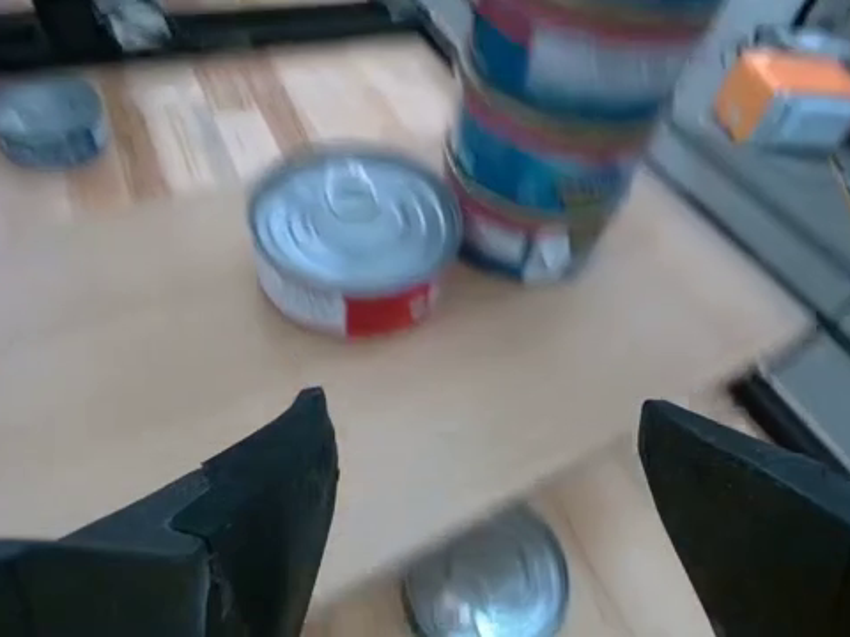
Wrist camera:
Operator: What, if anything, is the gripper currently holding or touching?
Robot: The gripper does not appear to be holding or touching anything.
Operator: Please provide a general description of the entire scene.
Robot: The slightly blurred photo shows several round metal cans on and around a pale wooden board, including a stack with blue and red labels and a separate can with a red and white label. Two dark gripper fingers extend into view from the lower left and lower right. Striped wood is visible beyond the board, and an orange and grey object appears at the upper right.
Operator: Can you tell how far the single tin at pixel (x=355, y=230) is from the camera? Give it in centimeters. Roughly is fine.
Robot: About 23 cm
